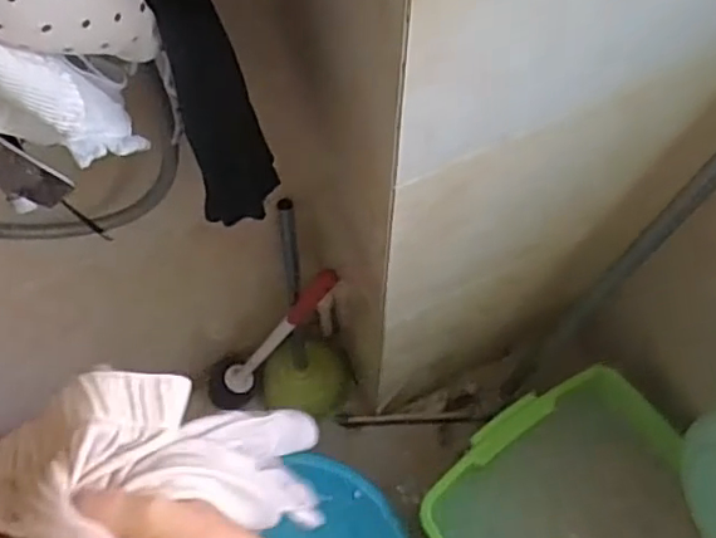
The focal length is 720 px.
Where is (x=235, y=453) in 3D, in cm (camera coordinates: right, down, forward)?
(-7.1, 10.6, 41.4)

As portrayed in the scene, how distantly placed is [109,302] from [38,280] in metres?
0.137

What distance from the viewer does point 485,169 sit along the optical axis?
483 millimetres

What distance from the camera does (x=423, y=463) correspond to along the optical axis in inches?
55.92

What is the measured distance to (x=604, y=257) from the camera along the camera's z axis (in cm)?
86.8

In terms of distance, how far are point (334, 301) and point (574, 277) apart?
402mm

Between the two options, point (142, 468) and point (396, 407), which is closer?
point (142, 468)

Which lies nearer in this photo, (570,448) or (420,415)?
(570,448)

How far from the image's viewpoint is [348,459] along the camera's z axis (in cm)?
148.3

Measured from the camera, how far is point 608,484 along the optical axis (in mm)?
1098

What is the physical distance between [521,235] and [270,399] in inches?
29.80

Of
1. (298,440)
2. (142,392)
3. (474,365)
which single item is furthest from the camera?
(474,365)

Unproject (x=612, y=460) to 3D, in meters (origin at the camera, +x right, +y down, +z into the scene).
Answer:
(0.390, 0.293, 1.099)

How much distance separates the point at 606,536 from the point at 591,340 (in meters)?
0.535

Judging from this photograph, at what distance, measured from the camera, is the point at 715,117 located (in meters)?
0.610

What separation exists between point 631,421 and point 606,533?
0.173 m

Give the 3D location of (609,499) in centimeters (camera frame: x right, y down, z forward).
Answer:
(38.4, 35.2, 109.5)

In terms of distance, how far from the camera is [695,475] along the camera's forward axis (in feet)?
2.635

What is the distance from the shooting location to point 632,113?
549 mm

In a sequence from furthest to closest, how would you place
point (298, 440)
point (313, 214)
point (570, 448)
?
point (570, 448) → point (313, 214) → point (298, 440)

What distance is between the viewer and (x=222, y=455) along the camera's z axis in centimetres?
39.5

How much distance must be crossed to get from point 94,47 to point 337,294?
32.89 inches

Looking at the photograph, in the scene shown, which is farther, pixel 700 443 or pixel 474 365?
pixel 474 365
